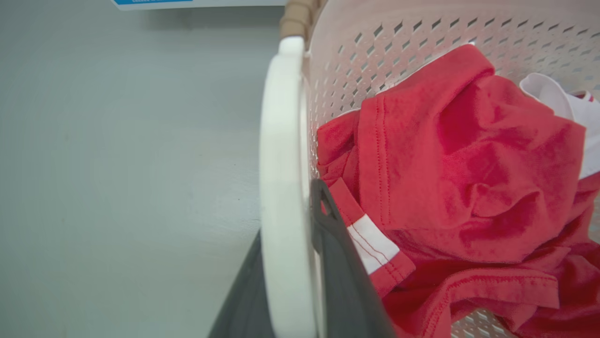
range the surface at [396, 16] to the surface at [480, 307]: 7.4 in
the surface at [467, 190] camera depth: 5.7 in
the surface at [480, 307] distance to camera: 5.6 in
